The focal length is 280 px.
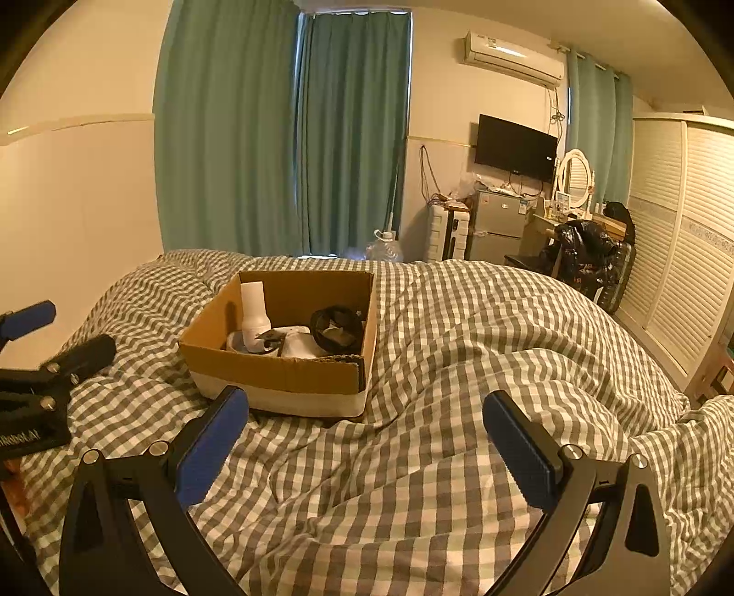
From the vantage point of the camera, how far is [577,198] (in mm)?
1838

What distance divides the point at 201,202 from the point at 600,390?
152.8 centimetres

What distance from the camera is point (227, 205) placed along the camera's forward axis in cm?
139.1

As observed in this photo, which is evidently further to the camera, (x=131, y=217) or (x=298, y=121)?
(x=298, y=121)

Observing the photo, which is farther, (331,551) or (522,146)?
(522,146)

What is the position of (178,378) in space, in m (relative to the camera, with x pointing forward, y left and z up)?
(0.313, 0.251, -0.094)

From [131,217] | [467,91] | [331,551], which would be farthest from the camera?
[467,91]

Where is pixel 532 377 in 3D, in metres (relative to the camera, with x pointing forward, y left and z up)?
(0.245, -0.169, -0.069)

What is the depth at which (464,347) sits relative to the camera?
31.7 centimetres

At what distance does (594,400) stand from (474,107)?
237.4 cm

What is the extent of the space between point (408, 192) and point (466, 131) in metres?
0.737

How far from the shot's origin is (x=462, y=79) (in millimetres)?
1620

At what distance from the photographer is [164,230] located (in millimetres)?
877

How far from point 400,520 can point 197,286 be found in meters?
0.572

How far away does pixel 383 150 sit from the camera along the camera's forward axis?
201.1cm

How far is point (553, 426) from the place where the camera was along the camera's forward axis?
0.592 ft

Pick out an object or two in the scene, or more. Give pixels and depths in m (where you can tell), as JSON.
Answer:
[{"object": "open cardboard box", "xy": [275, 376], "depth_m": 0.276}, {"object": "wardrobe", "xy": [679, 229]}, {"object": "white bottle", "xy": [255, 311], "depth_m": 0.375}, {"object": "small fridge", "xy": [498, 227], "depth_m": 1.832}, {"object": "grey-and-white checked bed cover", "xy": [459, 366], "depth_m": 0.296}]

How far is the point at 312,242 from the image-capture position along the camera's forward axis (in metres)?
2.485
